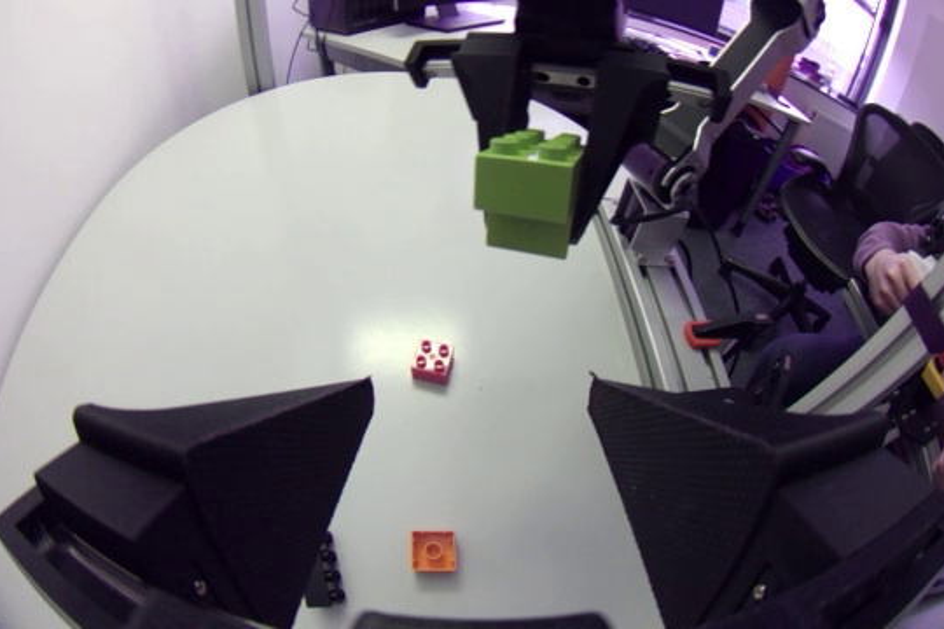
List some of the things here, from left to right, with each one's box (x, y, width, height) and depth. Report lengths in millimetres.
computer monitor: [395, 0, 108, 31], 1226 mm
orange toy brick: [411, 531, 45, 40], 237 mm
orange toy brick: [411, 339, 44, 45], 337 mm

